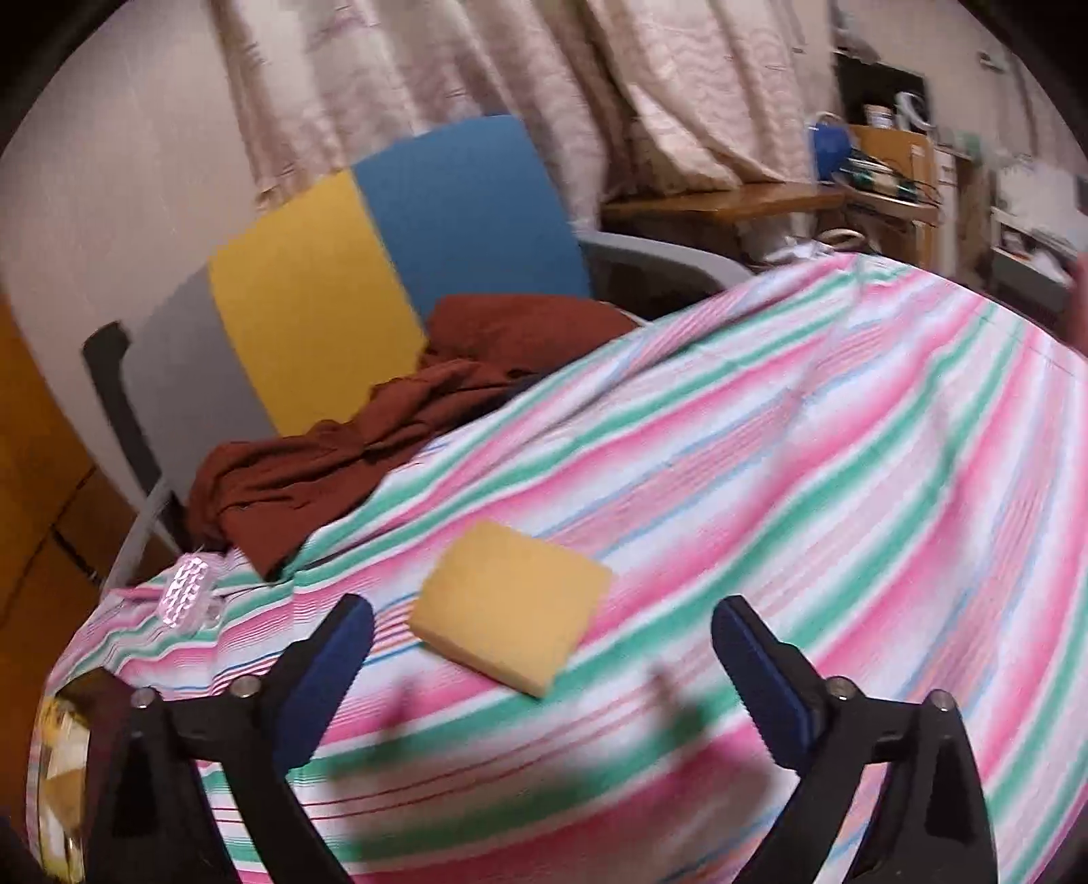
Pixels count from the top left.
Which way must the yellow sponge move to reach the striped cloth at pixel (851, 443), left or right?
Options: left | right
right
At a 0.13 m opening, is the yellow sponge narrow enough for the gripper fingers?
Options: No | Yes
Yes
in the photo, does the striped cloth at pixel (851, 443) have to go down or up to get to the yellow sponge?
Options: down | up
down
